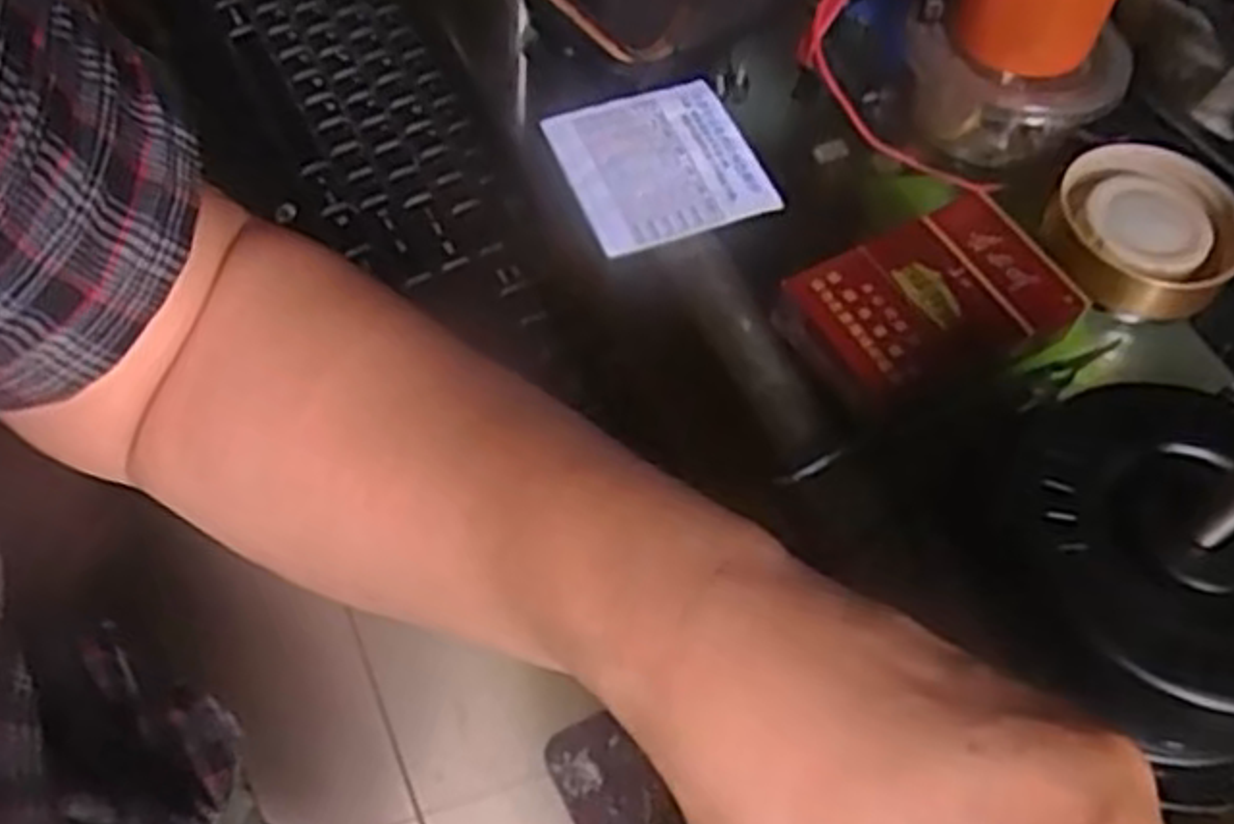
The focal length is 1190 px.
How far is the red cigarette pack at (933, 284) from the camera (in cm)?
39.8
